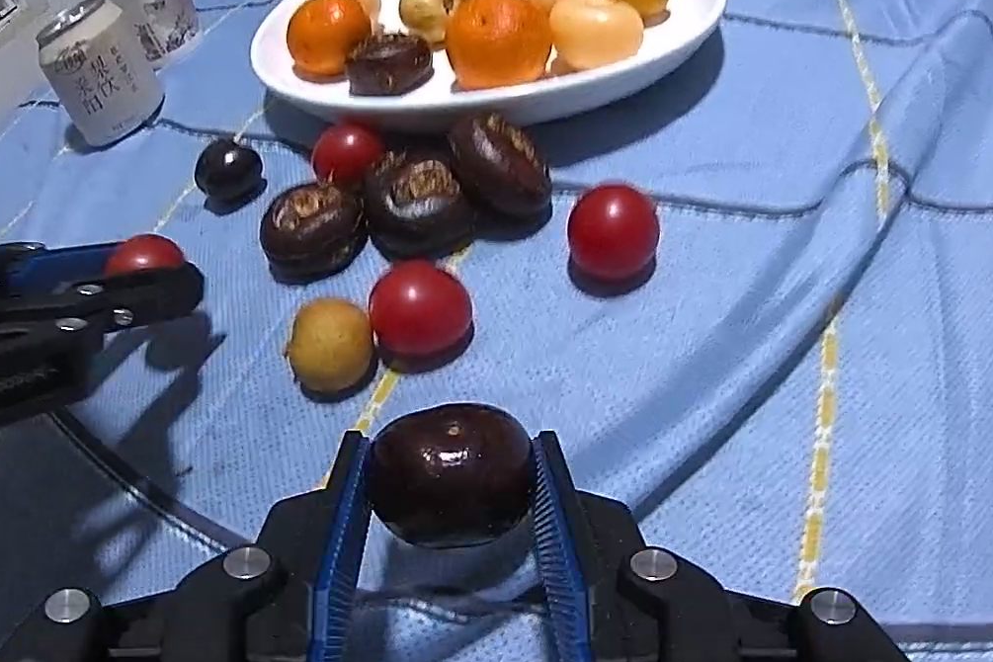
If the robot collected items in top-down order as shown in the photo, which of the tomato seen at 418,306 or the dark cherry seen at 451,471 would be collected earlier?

The tomato

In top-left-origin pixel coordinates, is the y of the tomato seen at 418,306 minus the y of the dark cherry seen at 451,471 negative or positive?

Negative

